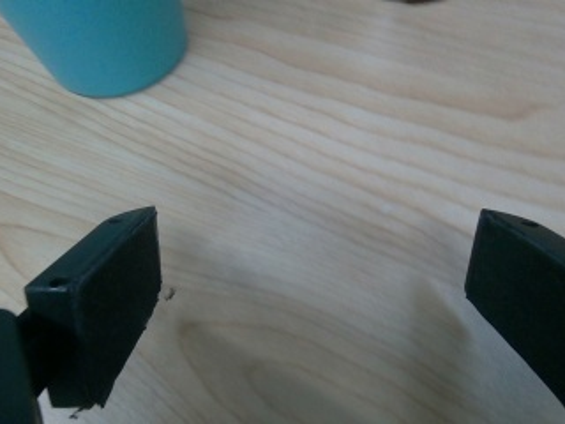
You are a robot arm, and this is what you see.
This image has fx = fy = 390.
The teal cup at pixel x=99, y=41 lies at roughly 13 cm from the camera.
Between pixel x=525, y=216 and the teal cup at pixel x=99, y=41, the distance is 15 cm.
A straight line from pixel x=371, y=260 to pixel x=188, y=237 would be 6 cm long.
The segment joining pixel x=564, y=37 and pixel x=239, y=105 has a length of 14 cm.
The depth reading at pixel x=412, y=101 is 15 cm.
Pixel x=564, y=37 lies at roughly 16 cm from the camera.
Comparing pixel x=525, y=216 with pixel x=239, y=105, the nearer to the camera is pixel x=525, y=216.
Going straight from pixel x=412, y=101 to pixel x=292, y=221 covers 7 cm.
